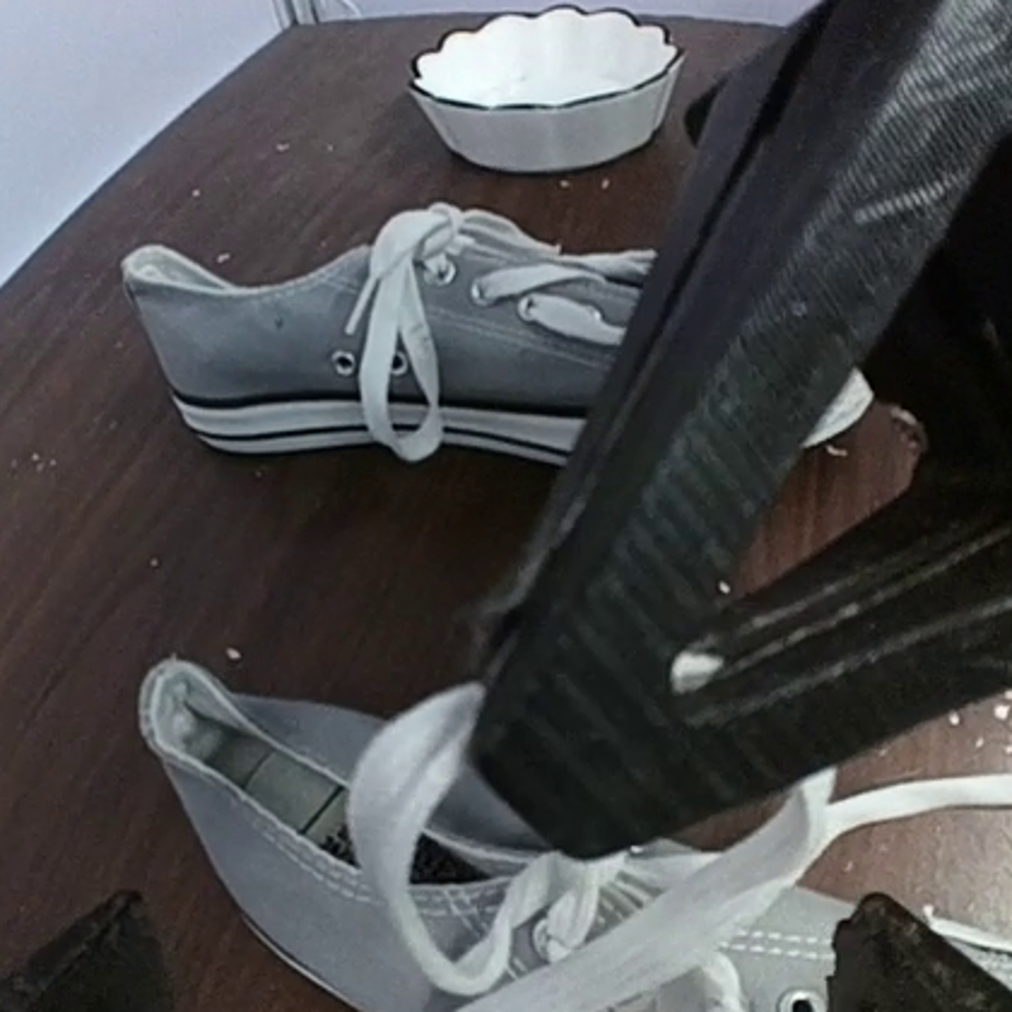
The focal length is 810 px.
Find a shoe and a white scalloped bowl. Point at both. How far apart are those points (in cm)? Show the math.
Shoe: at (446, 333), depth ~ 23.9 cm
White scalloped bowl: at (601, 104), depth ~ 33.4 cm
Offset in the image plane ~ 15.0 cm
Depth offset = 33.4 - 23.9 = 9.5 cm
Straight-line distance = sqrt(offset in the image plane**2 + depth offset**2) = sqrt(15.0**2 + 9.5**2) = 17.8 cm
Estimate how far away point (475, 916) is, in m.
0.134
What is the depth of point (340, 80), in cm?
49.0
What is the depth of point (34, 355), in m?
0.361
